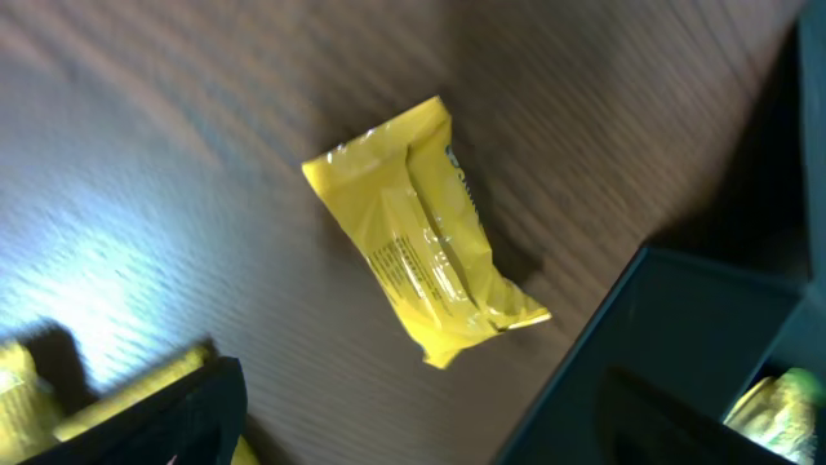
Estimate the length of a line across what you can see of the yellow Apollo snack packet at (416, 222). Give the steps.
Real size ~ 9.9 cm
Opposite edges: (370, 131), (478, 343)
Size in the image = sqrt((478 - 370)**2 + (343 - 131)**2) = 238 px
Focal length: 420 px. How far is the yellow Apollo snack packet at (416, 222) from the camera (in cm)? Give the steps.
Distance from the camera = focal length * real size / size in the image = 420 * 9.9 / 238 = 17.5 cm
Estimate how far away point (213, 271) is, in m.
0.174
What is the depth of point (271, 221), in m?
0.177
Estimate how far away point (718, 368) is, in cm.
17.6
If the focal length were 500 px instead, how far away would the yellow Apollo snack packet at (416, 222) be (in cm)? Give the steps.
Distance from the camera = focal length * real size / size in the image = 500 * 9.9 / 238 = 20.8 cm
